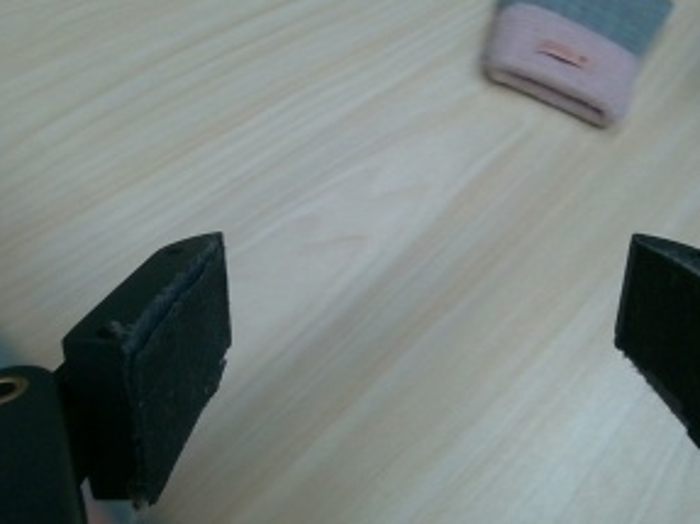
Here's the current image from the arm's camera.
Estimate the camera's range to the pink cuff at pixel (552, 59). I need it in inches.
It's about 11.3in away.
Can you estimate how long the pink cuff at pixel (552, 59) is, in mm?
I make the pink cuff at pixel (552, 59) about 82mm.
